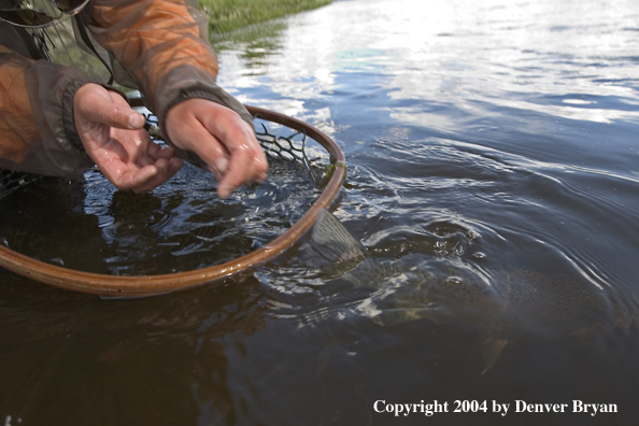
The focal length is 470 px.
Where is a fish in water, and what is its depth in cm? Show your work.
Pixel: (466, 293)
Endpoints: (311, 245), (610, 323)
Size in pixels = √((610 − 311)² + (323 − 245)²) = 309 px
Physical size ≈ 42.0 cm
Depth = focal length × physical size / size in pixels = 470 × 42.0 / 309 = 63.9 cm
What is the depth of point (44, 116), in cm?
69.3
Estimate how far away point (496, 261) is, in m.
0.702
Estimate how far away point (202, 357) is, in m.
0.568
